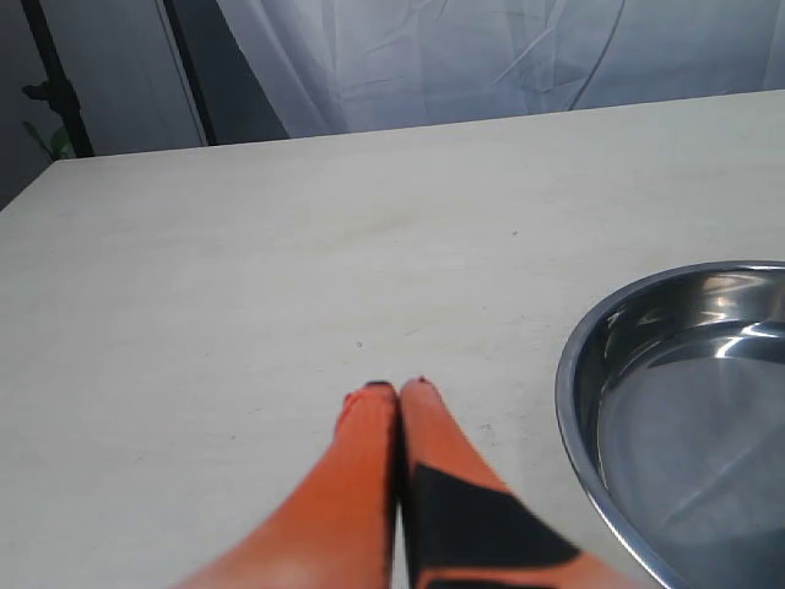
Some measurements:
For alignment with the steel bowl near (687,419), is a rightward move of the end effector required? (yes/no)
yes
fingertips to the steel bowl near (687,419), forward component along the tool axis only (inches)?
7.0 inches
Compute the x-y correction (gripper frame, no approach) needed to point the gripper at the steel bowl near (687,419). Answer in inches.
6.2 inches right / 4.7 inches down
